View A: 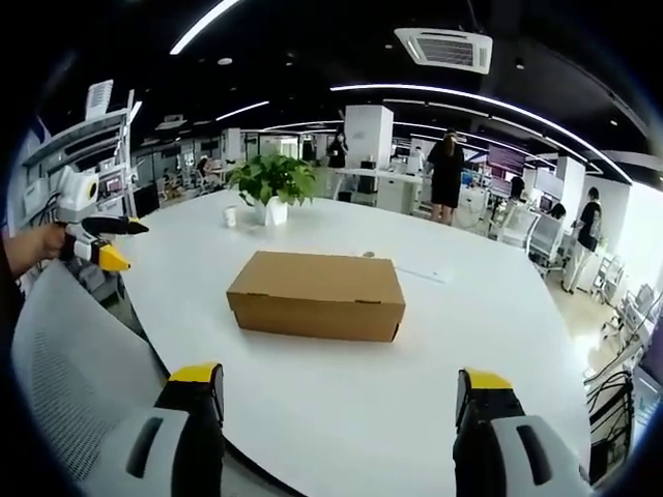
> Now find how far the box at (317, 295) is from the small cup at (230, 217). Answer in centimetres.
72.1
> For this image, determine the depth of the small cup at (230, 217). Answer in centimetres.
85.2
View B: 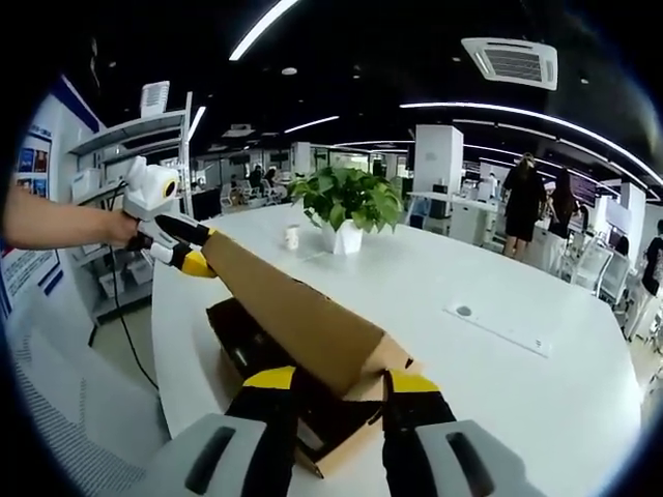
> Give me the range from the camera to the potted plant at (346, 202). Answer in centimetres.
64.8
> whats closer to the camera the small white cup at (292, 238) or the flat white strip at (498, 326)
flat white strip
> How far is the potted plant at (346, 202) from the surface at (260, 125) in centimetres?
611.0
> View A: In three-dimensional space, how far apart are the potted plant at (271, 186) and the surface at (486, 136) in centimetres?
684.1
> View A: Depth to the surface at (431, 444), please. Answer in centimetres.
20.2
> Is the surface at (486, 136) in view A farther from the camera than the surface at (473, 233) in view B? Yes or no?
Yes.
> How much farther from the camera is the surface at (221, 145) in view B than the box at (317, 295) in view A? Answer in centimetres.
480.5
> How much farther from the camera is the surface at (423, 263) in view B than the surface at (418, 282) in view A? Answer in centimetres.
14.5
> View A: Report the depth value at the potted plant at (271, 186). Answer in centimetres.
76.9
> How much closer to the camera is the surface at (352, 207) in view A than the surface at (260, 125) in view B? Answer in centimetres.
370.1
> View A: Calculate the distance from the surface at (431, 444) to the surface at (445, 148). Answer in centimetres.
296.0
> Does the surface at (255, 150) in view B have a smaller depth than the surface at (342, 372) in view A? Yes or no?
No.
